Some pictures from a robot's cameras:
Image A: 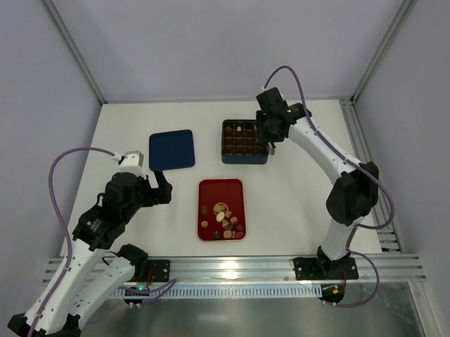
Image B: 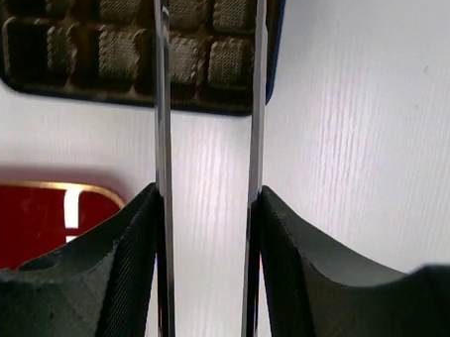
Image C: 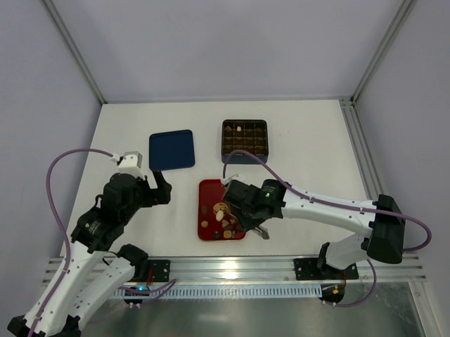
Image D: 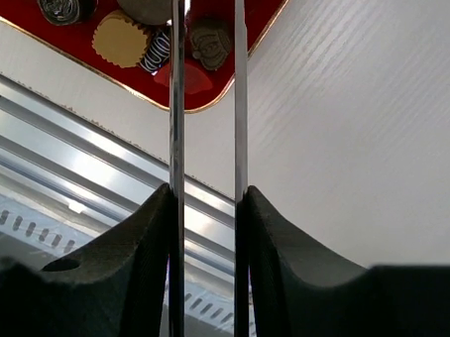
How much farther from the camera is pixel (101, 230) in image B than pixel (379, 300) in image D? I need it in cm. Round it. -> 6 cm
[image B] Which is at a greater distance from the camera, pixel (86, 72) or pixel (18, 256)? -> pixel (18, 256)
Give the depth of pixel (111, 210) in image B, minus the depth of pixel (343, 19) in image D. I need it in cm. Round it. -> 11 cm
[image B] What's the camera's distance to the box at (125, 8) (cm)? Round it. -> ~24 cm
